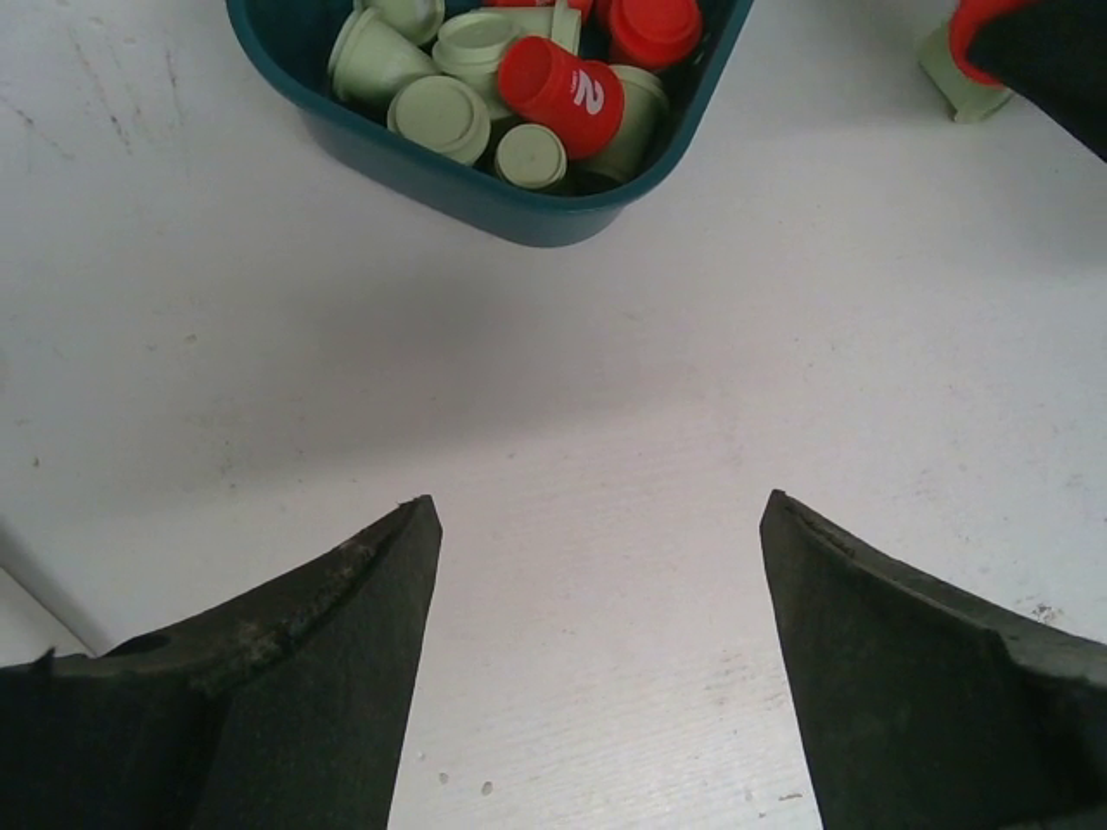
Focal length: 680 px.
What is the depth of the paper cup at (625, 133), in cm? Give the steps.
Real span ≈ 4.2 cm
Edges: (610, 178), (646, 71)
Span in pixels = √((646 - 610)² + (178 - 71)²) = 113 px
Depth = focal length × real span / span in pixels = 680 × 4.2 / 113 = 25.3 cm
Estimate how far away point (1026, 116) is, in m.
0.326
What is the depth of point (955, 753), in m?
0.072
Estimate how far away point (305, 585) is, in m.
0.096
